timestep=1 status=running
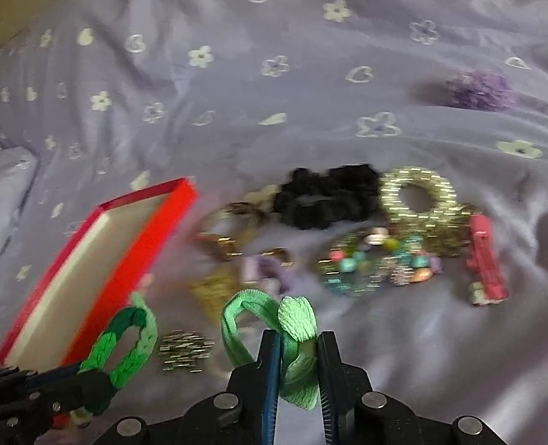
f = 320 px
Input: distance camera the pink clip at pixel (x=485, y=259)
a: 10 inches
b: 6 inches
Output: b: 6 inches
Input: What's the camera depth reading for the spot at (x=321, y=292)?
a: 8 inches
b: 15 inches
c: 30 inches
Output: a: 8 inches
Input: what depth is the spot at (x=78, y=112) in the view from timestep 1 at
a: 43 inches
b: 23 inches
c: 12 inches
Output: b: 23 inches
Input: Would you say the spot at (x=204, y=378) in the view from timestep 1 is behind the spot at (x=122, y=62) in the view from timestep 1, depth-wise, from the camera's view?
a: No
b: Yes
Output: a: No
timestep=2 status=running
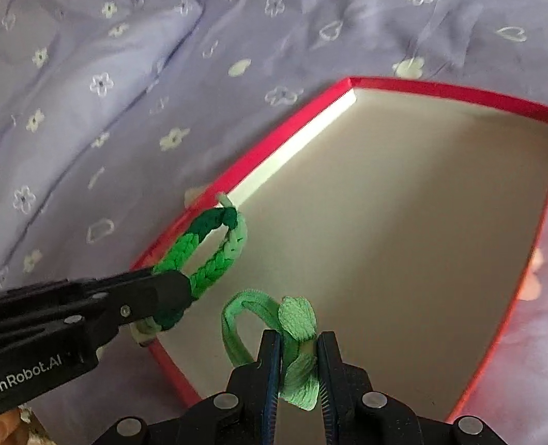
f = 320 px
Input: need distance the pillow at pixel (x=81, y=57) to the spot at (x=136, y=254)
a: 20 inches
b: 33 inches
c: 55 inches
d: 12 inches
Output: a: 20 inches
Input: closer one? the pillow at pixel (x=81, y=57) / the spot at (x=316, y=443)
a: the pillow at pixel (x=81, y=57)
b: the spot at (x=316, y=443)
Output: b: the spot at (x=316, y=443)
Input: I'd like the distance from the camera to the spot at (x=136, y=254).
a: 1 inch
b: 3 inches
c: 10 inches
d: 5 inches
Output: c: 10 inches
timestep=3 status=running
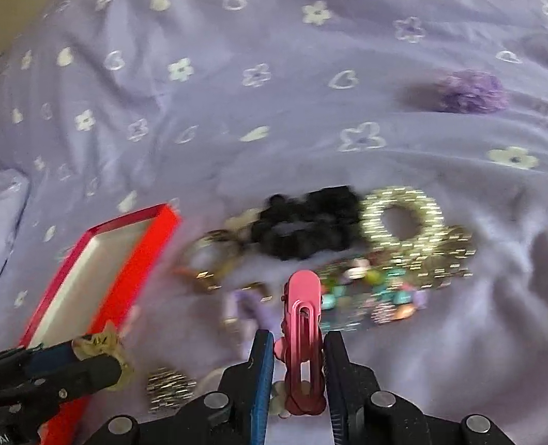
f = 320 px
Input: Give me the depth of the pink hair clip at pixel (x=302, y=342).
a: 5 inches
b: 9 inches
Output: a: 5 inches
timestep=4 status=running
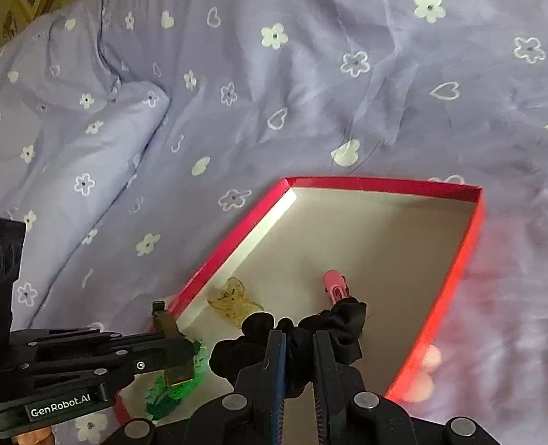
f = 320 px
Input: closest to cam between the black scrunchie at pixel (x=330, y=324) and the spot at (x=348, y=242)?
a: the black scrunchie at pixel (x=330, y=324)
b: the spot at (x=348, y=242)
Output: a: the black scrunchie at pixel (x=330, y=324)
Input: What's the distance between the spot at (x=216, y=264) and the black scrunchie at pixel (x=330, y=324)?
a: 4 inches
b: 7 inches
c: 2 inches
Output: b: 7 inches
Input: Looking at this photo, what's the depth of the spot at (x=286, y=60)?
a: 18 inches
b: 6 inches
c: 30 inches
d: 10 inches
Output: a: 18 inches
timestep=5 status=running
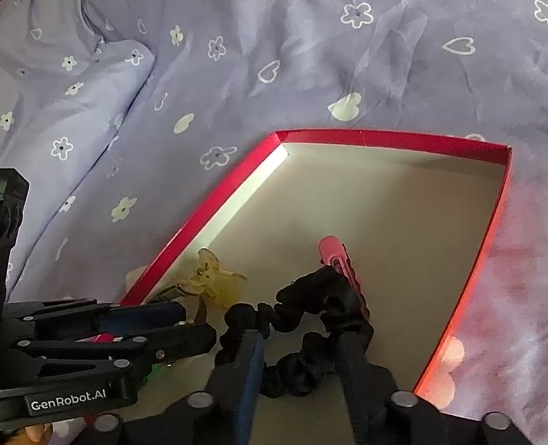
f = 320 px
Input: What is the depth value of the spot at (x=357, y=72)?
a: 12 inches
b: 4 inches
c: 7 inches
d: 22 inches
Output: a: 12 inches
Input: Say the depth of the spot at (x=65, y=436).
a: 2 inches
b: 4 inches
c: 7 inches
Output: c: 7 inches
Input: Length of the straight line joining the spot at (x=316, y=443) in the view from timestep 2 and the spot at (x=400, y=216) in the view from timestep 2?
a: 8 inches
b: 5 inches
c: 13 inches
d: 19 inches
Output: b: 5 inches
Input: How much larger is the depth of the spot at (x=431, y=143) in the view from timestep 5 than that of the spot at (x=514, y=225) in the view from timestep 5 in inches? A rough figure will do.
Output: 2 inches
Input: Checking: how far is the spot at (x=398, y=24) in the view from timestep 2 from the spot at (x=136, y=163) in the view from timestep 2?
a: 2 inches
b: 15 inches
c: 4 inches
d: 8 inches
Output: b: 15 inches
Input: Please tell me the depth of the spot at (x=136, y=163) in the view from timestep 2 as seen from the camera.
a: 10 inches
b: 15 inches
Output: b: 15 inches
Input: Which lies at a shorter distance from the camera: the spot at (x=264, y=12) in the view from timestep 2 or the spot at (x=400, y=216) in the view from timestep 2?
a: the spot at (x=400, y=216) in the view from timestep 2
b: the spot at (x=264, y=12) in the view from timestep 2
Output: a: the spot at (x=400, y=216) in the view from timestep 2
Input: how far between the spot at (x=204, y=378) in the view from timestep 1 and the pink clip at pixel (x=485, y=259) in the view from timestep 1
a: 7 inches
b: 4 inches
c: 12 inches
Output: a: 7 inches
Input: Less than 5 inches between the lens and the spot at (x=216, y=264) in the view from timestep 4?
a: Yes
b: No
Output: b: No
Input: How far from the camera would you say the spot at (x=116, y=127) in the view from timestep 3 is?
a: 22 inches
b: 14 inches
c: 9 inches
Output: a: 22 inches
